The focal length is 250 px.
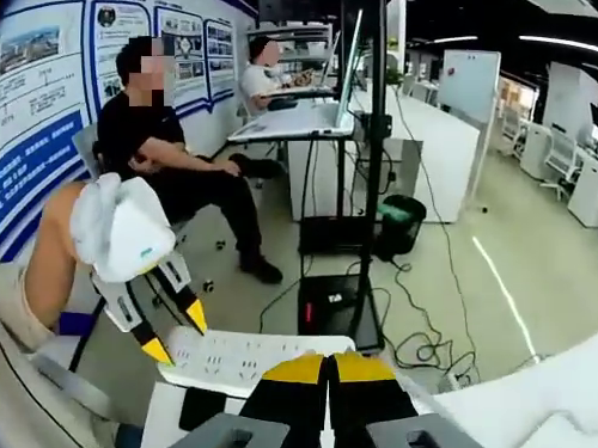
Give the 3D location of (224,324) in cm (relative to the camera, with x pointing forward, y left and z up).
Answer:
(112.3, 37.4, -47.9)

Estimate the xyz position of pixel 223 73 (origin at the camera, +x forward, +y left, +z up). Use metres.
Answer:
(2.924, 1.096, 2.074)

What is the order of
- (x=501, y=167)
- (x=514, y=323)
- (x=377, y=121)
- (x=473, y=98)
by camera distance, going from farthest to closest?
(x=501, y=167) > (x=473, y=98) > (x=514, y=323) > (x=377, y=121)

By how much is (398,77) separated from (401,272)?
205.3 cm

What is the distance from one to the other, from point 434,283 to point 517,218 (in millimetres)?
1383

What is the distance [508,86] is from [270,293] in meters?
4.871

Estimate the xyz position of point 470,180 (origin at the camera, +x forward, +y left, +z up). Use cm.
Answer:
(163.1, -133.1, 36.4)

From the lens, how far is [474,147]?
50.49 inches

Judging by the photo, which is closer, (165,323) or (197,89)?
(165,323)

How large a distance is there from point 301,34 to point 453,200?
147.67 inches

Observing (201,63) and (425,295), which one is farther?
(201,63)

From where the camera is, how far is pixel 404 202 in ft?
4.666

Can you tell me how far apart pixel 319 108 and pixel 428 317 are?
1043 mm

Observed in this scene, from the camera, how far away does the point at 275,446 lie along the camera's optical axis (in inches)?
1.69

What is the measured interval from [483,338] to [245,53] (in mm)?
4804

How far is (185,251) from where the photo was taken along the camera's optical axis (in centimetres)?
158.3

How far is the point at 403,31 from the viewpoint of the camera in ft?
6.629

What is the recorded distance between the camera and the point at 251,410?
59 mm

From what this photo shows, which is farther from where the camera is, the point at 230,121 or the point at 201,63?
the point at 230,121

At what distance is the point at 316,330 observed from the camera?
1015 mm

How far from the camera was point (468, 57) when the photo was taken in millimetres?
1398

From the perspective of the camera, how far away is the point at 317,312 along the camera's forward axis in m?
1.087

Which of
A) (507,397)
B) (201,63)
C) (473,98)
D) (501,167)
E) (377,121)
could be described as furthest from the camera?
(501,167)
